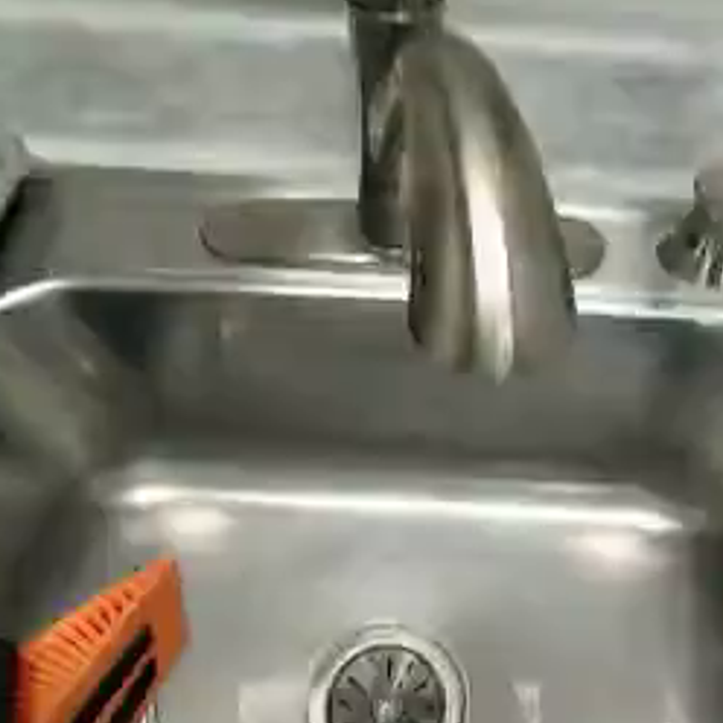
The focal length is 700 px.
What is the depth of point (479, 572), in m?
0.54
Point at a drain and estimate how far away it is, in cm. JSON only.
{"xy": [389, 692], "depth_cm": 50.2}
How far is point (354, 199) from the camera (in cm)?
46.0
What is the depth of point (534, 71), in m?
0.44
